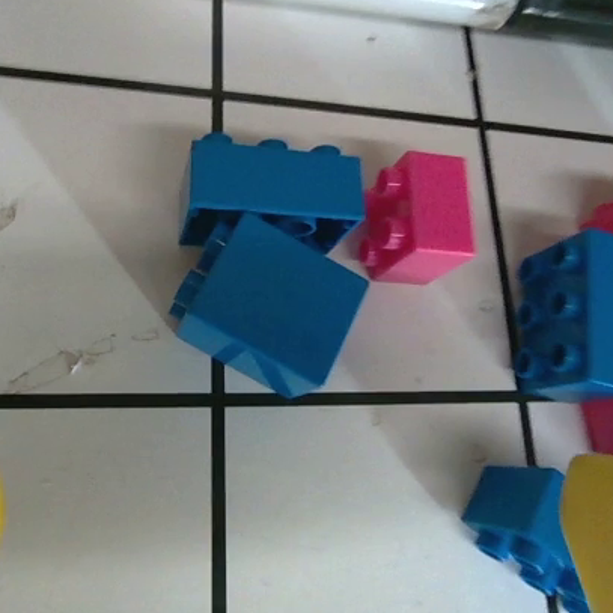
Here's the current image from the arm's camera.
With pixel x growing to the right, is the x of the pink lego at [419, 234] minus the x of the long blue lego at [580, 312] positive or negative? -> negative
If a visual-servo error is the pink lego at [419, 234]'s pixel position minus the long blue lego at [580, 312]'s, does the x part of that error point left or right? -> left
